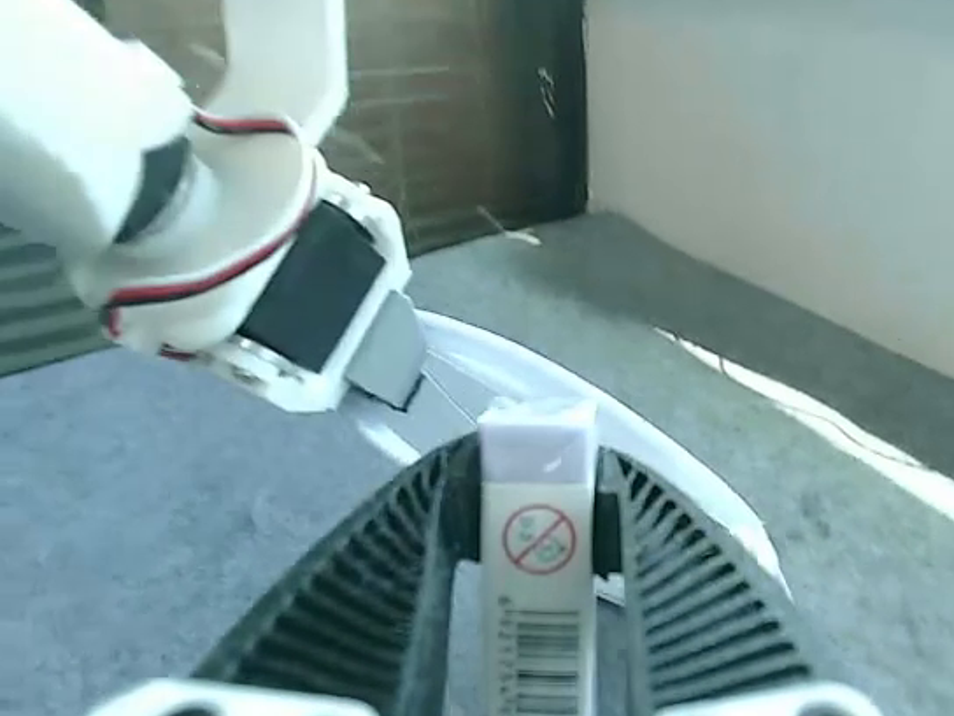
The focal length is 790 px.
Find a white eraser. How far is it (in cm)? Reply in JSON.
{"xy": [532, 592], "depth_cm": 11.7}
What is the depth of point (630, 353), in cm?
54.0
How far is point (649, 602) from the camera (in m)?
0.093
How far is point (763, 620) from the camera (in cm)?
8.9
